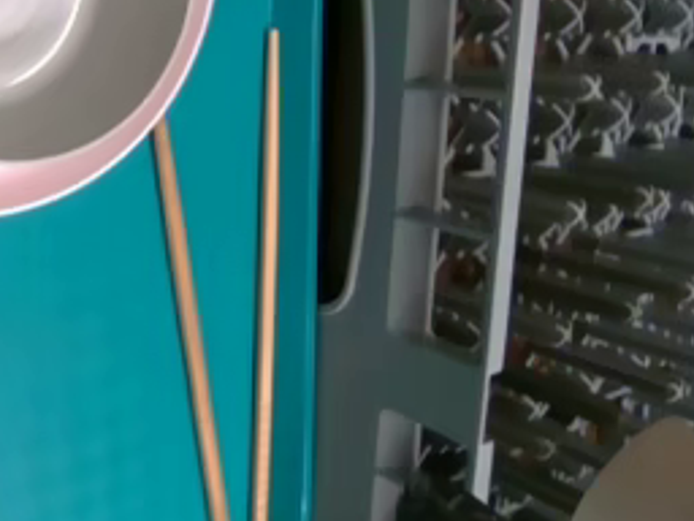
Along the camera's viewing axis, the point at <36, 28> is 29.2 cm out.
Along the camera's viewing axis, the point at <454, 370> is 37.4 cm out.
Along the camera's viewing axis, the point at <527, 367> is 48.8 cm out.
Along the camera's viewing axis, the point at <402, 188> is 37.3 cm out.
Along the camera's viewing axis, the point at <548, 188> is 50.0 cm out.
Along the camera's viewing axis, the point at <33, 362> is 33.0 cm out.
